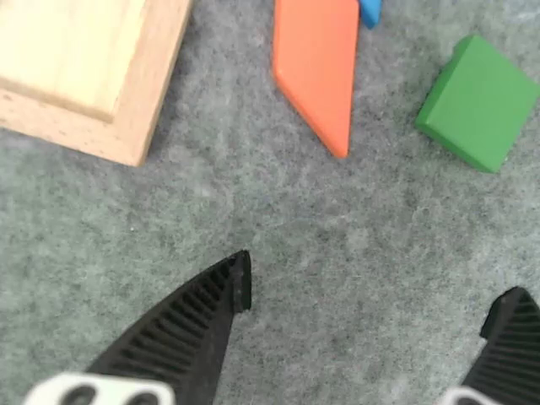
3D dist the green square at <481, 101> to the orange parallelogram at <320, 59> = 6.0 cm
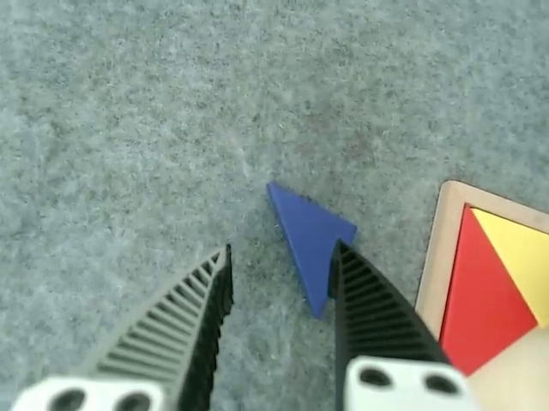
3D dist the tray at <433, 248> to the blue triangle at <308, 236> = 6.7 cm
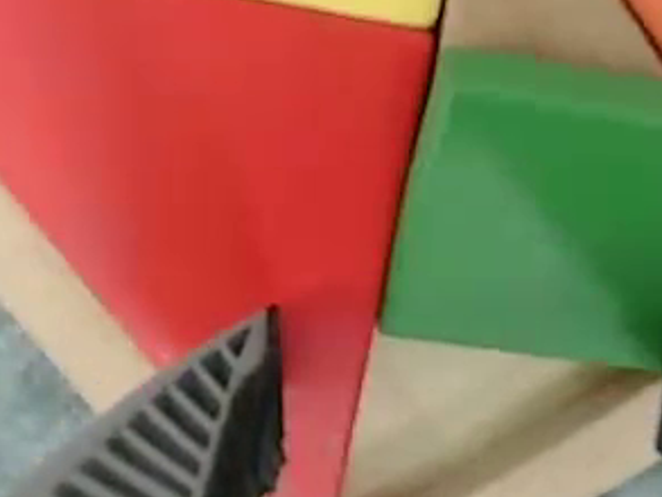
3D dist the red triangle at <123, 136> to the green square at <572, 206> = 5.0 cm
